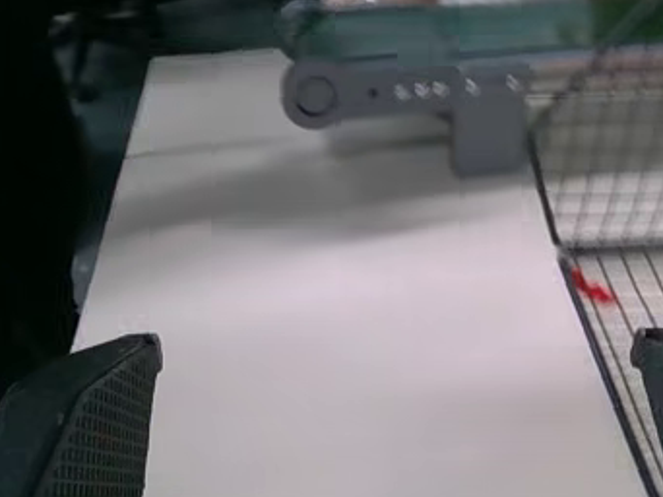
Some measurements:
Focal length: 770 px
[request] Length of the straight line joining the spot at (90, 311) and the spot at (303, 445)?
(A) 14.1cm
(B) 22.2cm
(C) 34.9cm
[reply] (A)
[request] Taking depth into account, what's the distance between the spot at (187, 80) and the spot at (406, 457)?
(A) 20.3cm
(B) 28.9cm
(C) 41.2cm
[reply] (C)
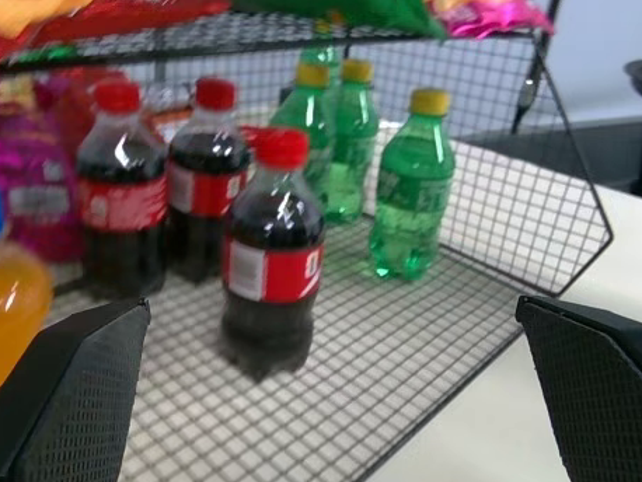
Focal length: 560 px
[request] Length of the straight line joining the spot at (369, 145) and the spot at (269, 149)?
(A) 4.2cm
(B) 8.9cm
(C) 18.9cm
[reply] (C)
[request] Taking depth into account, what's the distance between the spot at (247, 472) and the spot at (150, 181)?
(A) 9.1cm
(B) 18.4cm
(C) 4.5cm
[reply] (B)
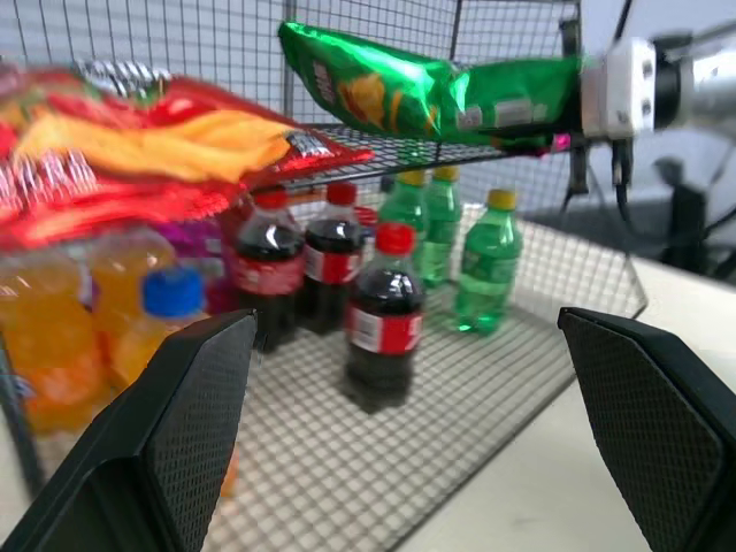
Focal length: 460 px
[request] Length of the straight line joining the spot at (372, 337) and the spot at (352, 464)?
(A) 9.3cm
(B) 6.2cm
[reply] (A)
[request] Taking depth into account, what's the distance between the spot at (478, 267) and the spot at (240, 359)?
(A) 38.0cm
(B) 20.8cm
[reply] (A)
